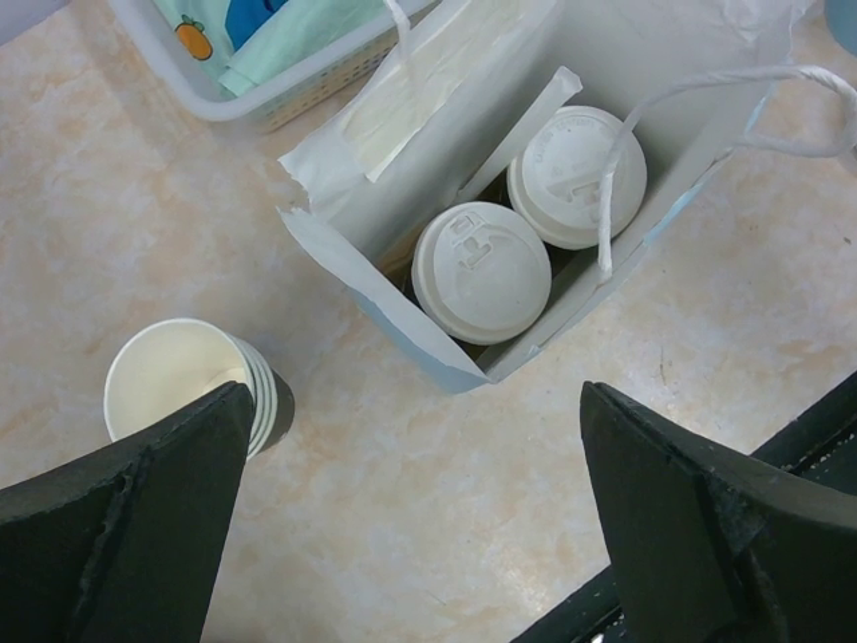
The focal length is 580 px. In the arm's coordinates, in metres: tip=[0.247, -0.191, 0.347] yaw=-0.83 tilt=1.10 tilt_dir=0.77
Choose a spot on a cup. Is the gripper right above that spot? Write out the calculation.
Cup: at (181, 358)
Spot straight below the gripper: (433, 439)
Offset right in the picture ~ -0.162 m
Offset up in the picture ~ 0.048 m
Picture right, in the arm's axes = (cos(yaw), sin(yaw)) = (cos(-0.83), sin(-0.83)) = (0.675, -0.738)
Picture up, in the arm's axes = (-sin(yaw), cos(yaw)) = (0.738, 0.675)
Move = offset right * picture right + offset up * picture up = -0.162 * (0.675, -0.738) + 0.048 * (0.738, 0.675) = (-0.074, 0.152) m
Target = tip + move = (0.247, -0.191) + (-0.074, 0.152) = (0.173, -0.039) m
Distance to move = sqrt((-0.074)**2 + 0.152**2) = 0.169 m
Lined up (within 0.02 m)? 0.169 >= 0.02, so no
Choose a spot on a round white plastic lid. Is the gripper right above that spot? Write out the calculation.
Round white plastic lid: at (481, 267)
Spot straight below the gripper: (433, 439)
Offset right in the picture ~ 0.032 m
Offset up in the picture ~ 0.098 m
Picture right, in the arm's axes = (cos(yaw), sin(yaw)) = (cos(-0.83), sin(-0.83)) = (0.675, -0.738)
Picture up, in the arm's axes = (-sin(yaw), cos(yaw)) = (0.738, 0.675)
Move = offset right * picture right + offset up * picture up = 0.032 * (0.675, -0.738) + 0.098 * (0.738, 0.675) = (0.094, 0.043) m
Target = tip + move = (0.247, -0.191) + (0.094, 0.043) = (0.341, -0.148) m
Distance to move = sqrt(0.094**2 + 0.043**2) = 0.103 m
Lined up (within 0.02 m)? 0.103 >= 0.02, so no
